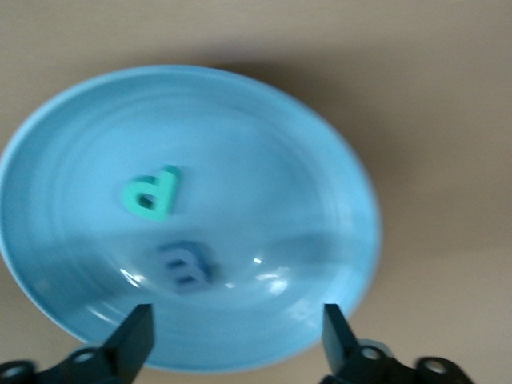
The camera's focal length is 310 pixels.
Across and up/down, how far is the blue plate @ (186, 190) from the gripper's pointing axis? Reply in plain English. The sideways and vertical offset from the gripper's axis to the blue plate @ (186, 190) is 2.9 cm to the left and 6.5 cm up.
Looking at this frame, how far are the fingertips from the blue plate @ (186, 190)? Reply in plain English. The blue plate sits 7.1 cm from the gripper's fingertips.
